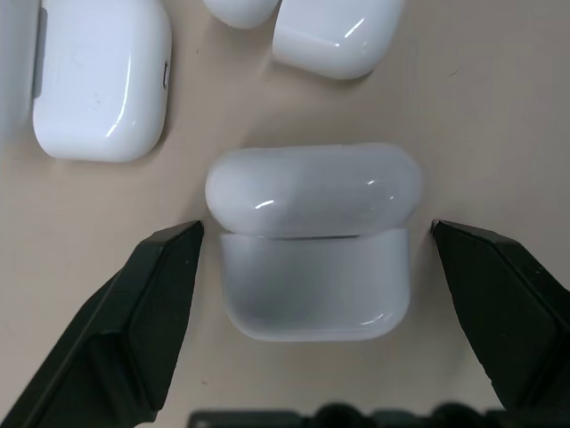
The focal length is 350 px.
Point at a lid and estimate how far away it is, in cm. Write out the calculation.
Position in the image: (294, 290)
Edges: (225, 289), (408, 283)
Apparent span = sqrt((408 - 225)^2 + (289 - 283)^2) = 183 px
Physical span: about 4.5 cm
Depth = focal length * physical span / apparent span = 350 * 4.5 / 183 = 8.6 cm
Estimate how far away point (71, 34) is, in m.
0.083
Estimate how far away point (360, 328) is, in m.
0.084
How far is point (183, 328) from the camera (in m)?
0.082
